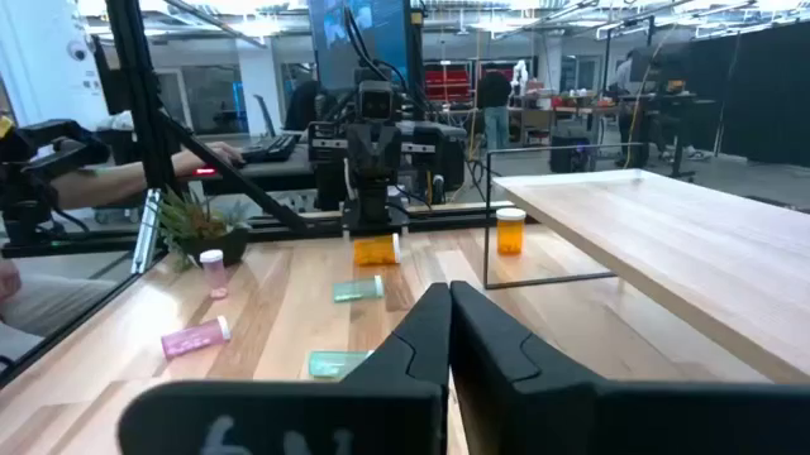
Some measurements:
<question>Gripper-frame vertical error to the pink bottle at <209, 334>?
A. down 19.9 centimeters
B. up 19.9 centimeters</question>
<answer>A.</answer>
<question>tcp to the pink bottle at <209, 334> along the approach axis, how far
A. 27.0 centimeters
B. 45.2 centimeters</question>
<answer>A.</answer>
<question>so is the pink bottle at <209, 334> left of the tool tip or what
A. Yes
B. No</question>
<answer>A.</answer>
